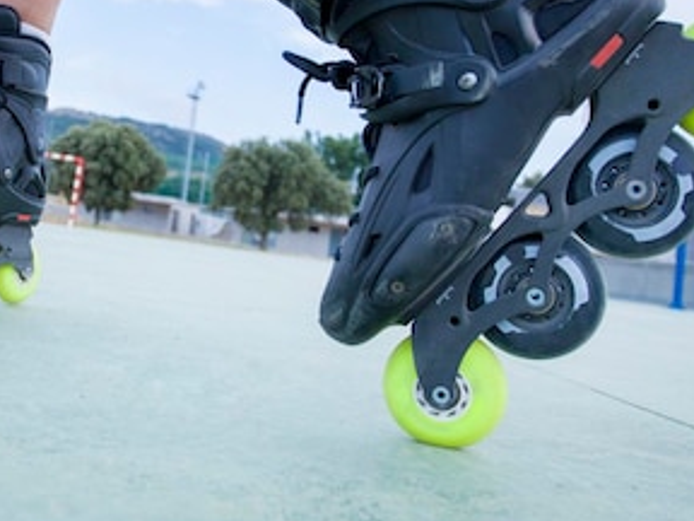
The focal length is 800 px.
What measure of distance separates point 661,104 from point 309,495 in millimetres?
566

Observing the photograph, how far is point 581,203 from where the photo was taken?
87 cm

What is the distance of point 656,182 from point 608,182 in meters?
0.05

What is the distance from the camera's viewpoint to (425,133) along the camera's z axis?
2.78 ft

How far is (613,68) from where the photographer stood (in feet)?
2.90

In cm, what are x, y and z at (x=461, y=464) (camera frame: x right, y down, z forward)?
(10, 19, 80)

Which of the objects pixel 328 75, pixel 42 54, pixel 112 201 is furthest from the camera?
pixel 112 201

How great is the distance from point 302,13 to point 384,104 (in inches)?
6.3

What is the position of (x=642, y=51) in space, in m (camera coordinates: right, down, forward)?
(0.31, -0.23, 0.89)

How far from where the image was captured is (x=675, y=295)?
12.3 m

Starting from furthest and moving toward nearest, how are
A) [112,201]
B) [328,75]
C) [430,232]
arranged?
[112,201], [328,75], [430,232]

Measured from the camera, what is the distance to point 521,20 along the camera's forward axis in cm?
85

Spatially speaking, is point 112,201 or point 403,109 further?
point 112,201

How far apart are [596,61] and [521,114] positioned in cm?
10

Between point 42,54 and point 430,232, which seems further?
point 42,54

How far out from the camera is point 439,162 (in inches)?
32.8

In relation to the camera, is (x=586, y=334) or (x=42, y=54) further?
(x=42, y=54)

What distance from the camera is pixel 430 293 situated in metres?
0.85

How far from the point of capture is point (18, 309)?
146 centimetres

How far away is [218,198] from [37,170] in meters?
32.5

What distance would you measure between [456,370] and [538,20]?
0.38 m

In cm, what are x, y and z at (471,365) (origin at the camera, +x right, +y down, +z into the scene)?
(13, 11, 88)

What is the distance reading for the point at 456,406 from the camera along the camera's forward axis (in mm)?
867
